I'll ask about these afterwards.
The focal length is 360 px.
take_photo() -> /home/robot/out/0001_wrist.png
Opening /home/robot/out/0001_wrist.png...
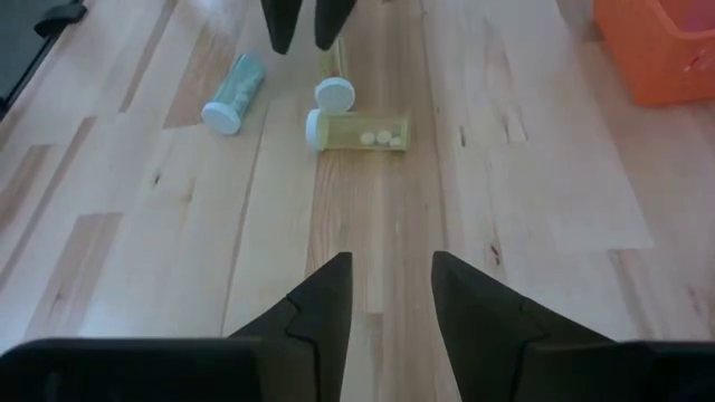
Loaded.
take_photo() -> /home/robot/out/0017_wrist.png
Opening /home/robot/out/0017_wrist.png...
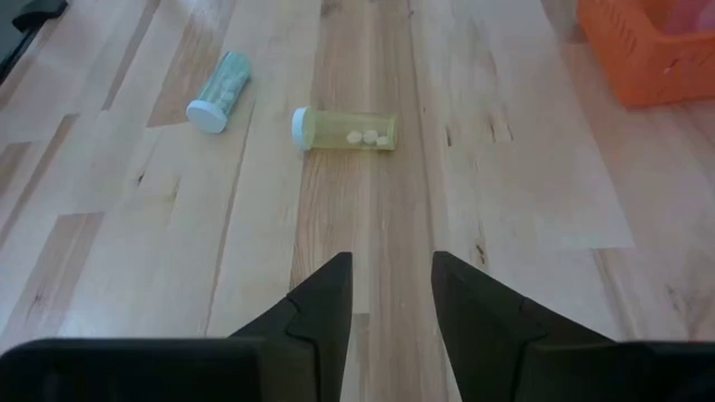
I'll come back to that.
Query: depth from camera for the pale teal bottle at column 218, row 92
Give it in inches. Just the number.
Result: 10.4
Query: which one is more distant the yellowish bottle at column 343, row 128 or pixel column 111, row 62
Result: pixel column 111, row 62
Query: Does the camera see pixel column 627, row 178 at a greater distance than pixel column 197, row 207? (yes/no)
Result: No
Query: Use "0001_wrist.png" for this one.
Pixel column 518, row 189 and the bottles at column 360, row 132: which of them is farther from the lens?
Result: bottles at column 360, row 132
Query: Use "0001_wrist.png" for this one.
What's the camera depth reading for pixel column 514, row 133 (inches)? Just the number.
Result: 8.6
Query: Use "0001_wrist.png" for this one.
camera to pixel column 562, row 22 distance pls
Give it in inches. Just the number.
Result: 10.1
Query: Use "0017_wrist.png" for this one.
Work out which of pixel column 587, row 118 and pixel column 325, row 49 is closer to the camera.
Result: pixel column 587, row 118
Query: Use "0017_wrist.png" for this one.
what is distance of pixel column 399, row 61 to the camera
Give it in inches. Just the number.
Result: 10.5
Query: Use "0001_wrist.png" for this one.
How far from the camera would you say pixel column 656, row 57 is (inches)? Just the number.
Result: 7.0
